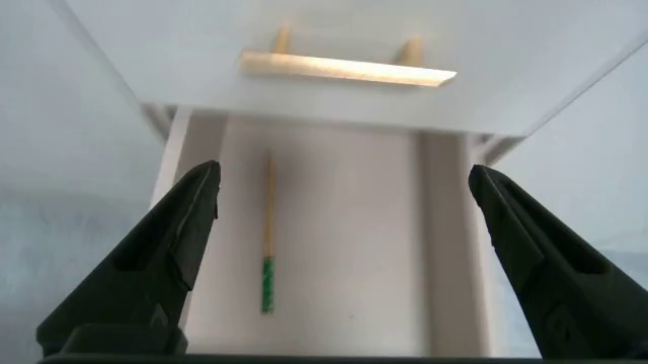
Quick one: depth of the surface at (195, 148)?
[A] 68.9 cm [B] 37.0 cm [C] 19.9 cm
[B] 37.0 cm

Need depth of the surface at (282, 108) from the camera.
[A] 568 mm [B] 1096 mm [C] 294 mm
[C] 294 mm

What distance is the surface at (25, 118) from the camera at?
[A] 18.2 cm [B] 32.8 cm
[B] 32.8 cm

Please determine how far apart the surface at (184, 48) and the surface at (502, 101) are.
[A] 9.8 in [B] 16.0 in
[A] 9.8 in

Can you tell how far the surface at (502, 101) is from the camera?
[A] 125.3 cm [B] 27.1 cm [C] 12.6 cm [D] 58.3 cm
[B] 27.1 cm

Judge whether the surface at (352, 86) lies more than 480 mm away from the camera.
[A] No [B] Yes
[A] No

